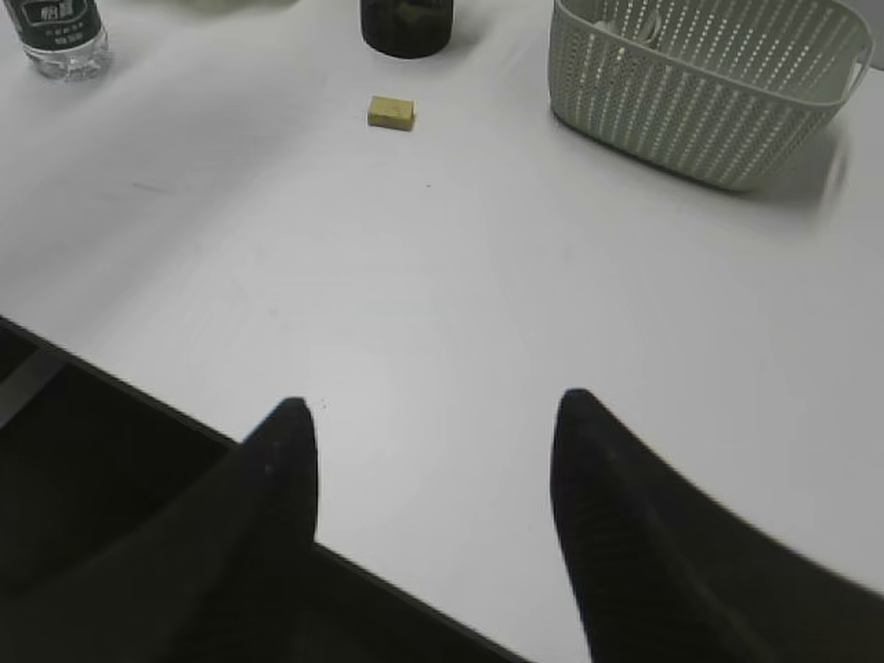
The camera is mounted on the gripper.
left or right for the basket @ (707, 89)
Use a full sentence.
In the photo, the basket @ (707, 89) is found to the right of the gripper.
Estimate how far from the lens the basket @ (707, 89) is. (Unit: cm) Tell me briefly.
Measured from the camera, the basket @ (707, 89) is 43.0 cm away.
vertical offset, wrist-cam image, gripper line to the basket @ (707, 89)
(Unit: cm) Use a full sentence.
To line the gripper up with the basket @ (707, 89) in its own frame, it must move 2.0 cm up.
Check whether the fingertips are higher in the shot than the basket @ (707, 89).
No.
